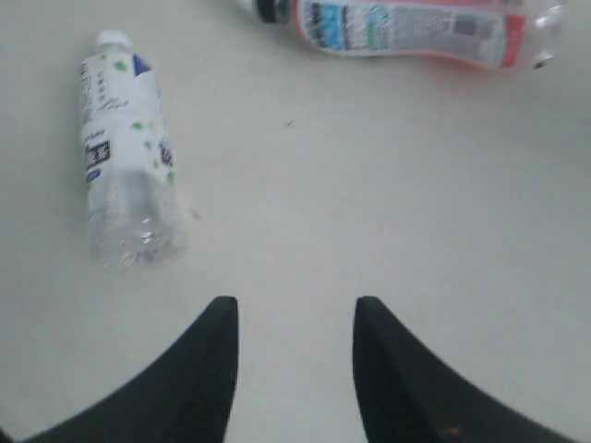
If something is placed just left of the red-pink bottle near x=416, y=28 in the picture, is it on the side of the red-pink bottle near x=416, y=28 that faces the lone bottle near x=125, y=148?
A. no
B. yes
B
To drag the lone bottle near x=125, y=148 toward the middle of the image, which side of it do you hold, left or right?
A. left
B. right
B
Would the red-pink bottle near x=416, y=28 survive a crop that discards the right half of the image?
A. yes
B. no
B
